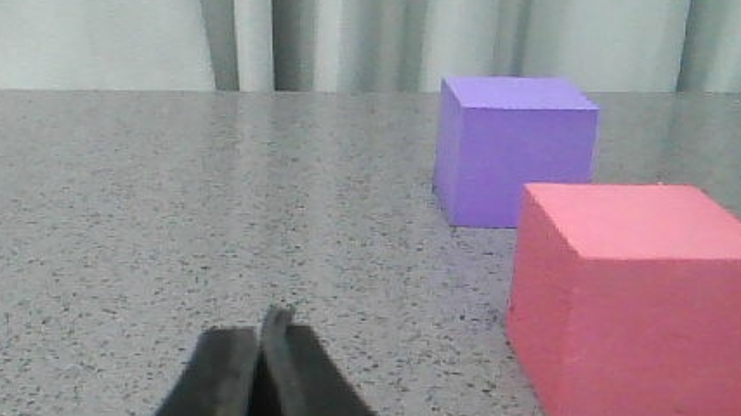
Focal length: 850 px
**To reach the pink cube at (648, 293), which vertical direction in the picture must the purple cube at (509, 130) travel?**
down

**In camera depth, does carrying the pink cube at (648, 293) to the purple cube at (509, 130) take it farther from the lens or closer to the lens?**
farther

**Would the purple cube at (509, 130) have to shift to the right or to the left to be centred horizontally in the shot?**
left

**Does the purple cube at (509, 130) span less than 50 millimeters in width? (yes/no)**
No

